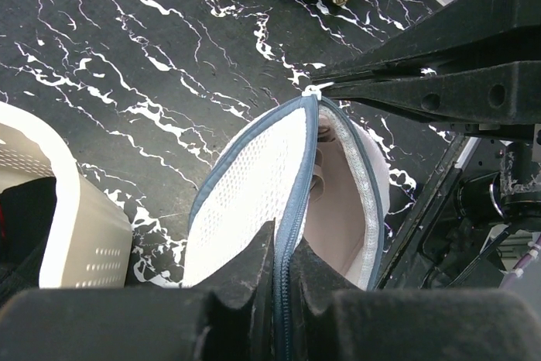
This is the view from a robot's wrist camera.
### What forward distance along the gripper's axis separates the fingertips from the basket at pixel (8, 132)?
About 46 millimetres

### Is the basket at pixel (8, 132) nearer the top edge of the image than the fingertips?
Yes

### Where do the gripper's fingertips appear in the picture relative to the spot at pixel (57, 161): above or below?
Below

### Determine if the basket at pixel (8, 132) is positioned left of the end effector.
Yes

